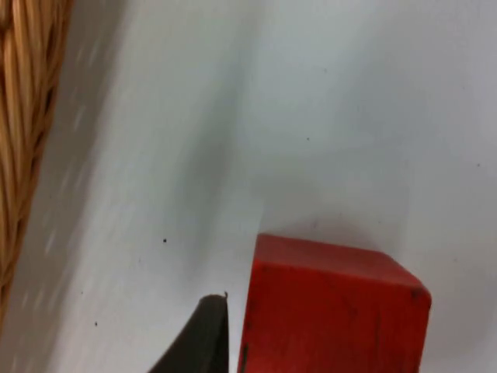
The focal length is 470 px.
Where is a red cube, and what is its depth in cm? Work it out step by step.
Location: (335, 311)
Edges: (247, 302), (426, 329)
Size in the image = √((426 − 247)² + (329 − 302)²) = 181 px
Physical size ≈ 4.9 cm
Distance from the camera = focal length × physical size ÷ size in the image = 470 × 4.9 ÷ 181 = 12.7 cm
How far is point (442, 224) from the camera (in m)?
0.177
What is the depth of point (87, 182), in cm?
18.2
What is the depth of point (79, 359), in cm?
18.7
